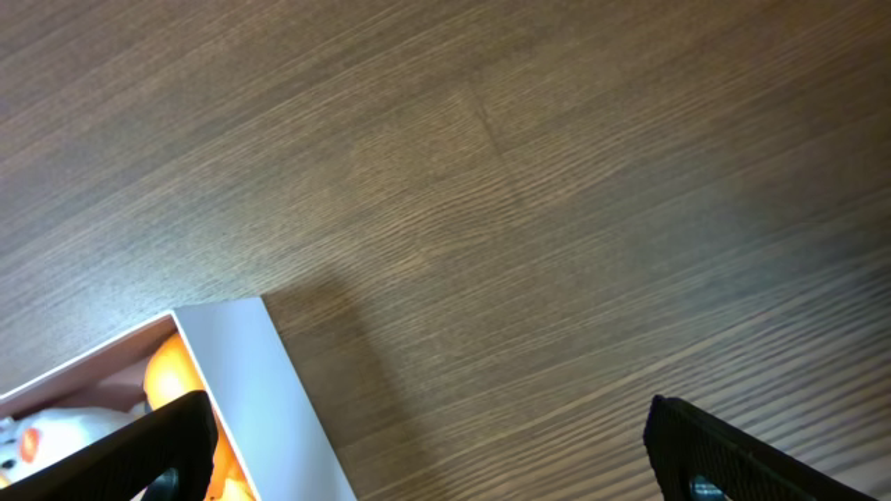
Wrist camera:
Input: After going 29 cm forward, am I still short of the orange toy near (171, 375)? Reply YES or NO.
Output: NO
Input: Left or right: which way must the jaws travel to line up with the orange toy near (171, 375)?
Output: The answer is left.
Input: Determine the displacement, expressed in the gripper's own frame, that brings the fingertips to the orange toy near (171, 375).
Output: Move the gripper 15.3 cm left, 9.9 cm down and 12.8 cm forward.
